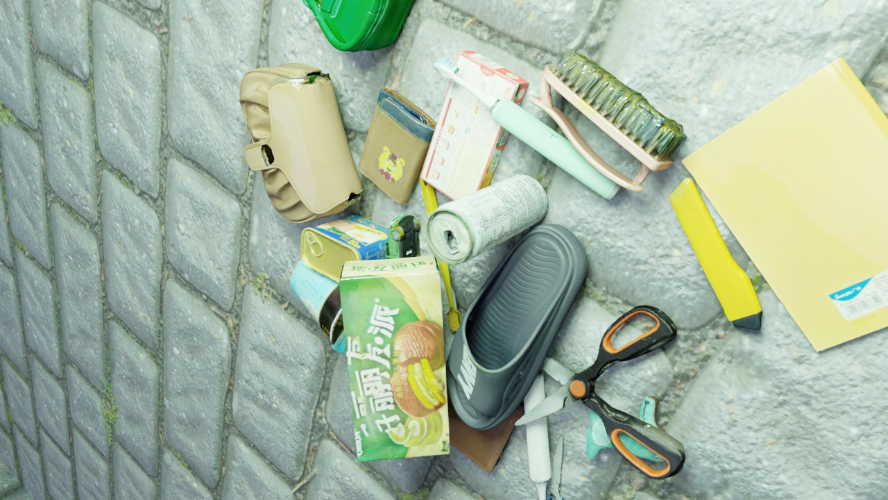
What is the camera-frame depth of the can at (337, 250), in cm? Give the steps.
Edges: (300, 248), (386, 248)
True size across the view ~ 11.1 cm
Size in pixels = 386 - 300 = 86 px
Focal length ~ 640 px
Distance = focal length * true size / size in pixels = 640 * 11.1 / 86 = 82.6 cm
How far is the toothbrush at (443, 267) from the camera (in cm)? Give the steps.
Edges: (426, 183), (456, 331)
True size across the view ~ 18.0 cm
Size in pixels = sqrt((456 - 426)**2 + (331 - 183)**2) = 151 px
Distance = focal length * true size / size in pixels = 640 * 18.0 / 151 = 76.3 cm
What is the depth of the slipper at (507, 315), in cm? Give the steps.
Edges: (559, 225), (464, 423)
True size across the view ~ 24.1 cm
Size in pixels = sqrt((559 - 464)**2 + (423 - 225)**2) = 220 px
Distance = focal length * true size / size in pixels = 640 * 24.1 / 220 = 70.1 cm
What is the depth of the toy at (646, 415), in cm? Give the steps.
Edges: (589, 426), (658, 426)
True size across the view ~ 7.5 cm
Size in pixels = 658 - 589 = 69 px
Distance = focal length * true size / size in pixels = 640 * 7.5 / 69 = 69.6 cm
